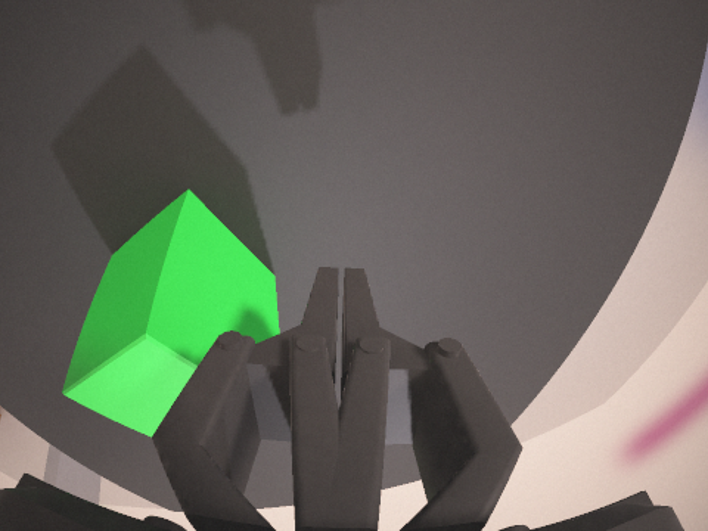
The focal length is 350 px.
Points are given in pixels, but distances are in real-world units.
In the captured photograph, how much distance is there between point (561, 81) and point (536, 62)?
0.065ft

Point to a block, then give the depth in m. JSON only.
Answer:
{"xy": [167, 313], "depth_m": 0.088}

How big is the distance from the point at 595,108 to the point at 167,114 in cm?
20.6

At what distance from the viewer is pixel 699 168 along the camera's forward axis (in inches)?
52.16

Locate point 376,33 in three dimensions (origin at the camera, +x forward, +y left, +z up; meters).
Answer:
(0.109, -0.009, 0.085)

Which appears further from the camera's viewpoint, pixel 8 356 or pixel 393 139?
pixel 8 356

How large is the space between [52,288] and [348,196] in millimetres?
172

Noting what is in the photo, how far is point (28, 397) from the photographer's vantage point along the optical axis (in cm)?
20.2

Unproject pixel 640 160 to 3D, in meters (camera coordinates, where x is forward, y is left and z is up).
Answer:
(0.176, -0.197, 0.072)

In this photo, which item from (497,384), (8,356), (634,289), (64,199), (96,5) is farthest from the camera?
(634,289)

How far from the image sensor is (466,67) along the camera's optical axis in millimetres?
123

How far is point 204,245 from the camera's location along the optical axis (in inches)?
4.88

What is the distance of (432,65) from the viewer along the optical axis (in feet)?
0.397

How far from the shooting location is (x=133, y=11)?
8.1 cm

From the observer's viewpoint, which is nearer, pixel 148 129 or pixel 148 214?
pixel 148 129

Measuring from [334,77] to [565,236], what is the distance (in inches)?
7.15

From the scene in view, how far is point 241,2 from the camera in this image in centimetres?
9.1

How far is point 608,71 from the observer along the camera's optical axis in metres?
0.131
